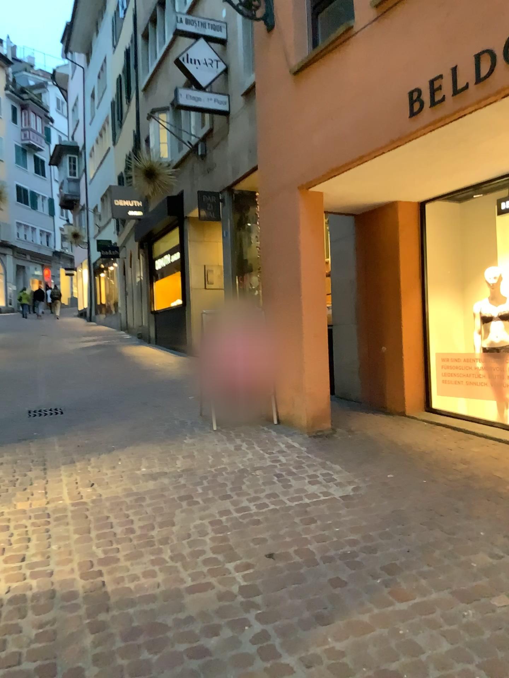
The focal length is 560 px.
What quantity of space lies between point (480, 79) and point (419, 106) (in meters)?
0.45

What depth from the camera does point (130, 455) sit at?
4.39 meters

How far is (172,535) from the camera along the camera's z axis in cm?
296

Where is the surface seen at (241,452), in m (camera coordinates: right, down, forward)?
(-0.10, 0.96, 4.43)

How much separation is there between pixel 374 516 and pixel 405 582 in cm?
69

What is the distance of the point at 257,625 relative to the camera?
216 centimetres

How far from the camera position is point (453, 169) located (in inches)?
171

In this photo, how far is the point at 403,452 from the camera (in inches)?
169

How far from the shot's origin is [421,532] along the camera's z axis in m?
2.95

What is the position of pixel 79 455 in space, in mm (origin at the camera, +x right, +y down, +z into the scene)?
(-1356, 968, 4391)

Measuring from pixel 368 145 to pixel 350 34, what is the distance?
910mm

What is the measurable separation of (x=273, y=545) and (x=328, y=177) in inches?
119

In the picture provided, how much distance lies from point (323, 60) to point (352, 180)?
1039mm

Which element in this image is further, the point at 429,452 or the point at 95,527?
the point at 429,452

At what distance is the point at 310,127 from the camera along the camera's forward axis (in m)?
4.88

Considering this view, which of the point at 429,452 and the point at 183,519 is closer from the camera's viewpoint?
the point at 183,519

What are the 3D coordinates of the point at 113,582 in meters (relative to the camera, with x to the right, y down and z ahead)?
(-0.62, 1.11, 2.49)

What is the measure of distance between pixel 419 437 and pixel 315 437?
2.82ft

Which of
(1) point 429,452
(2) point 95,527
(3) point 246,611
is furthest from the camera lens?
(1) point 429,452

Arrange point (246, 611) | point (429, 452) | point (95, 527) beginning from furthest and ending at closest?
point (429, 452), point (95, 527), point (246, 611)

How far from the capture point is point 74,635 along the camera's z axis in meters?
2.12

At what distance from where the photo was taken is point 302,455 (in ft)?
14.2
